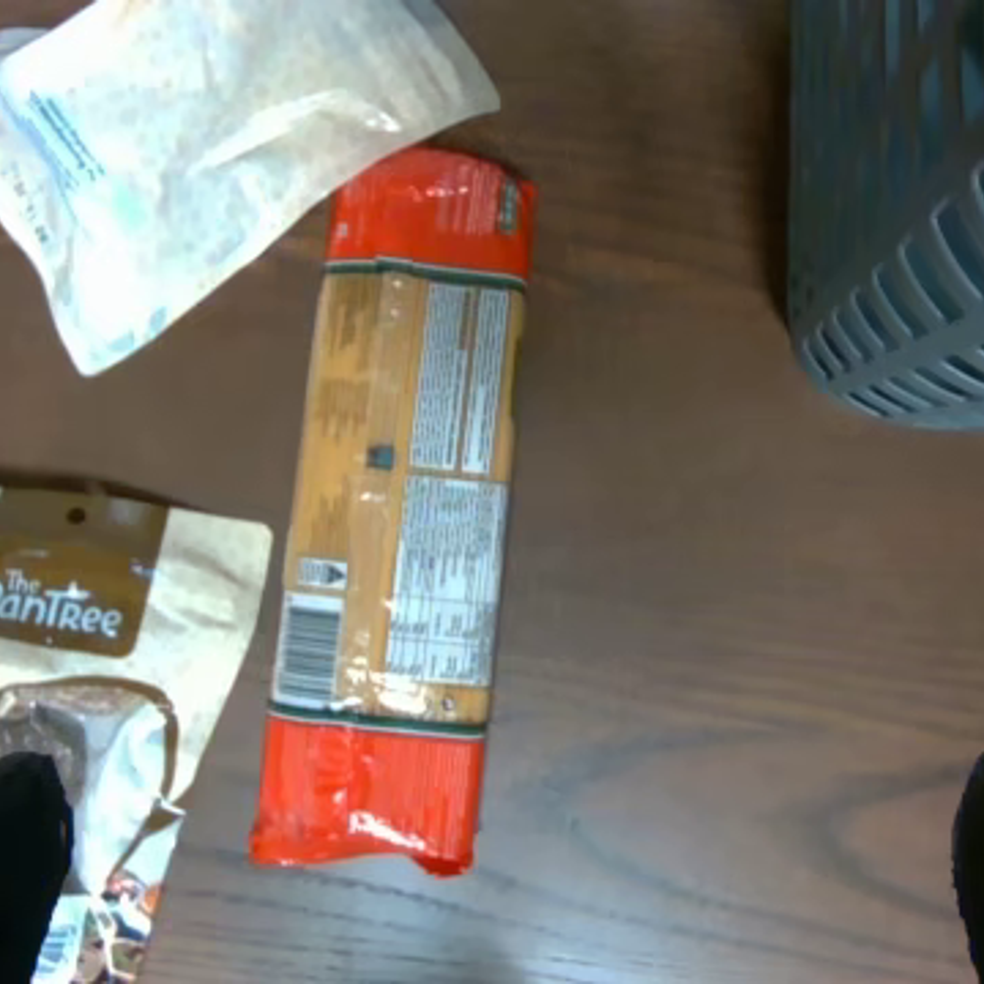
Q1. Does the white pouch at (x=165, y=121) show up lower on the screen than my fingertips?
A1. nope

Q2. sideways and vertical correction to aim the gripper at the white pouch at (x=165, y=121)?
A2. left 12.9 cm, up 5.0 cm

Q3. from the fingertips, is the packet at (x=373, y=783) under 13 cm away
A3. nope

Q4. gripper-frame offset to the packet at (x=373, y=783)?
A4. left 4.2 cm, down 17.8 cm, forward 18.6 cm

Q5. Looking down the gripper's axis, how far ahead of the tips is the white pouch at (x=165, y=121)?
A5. 31.5 cm

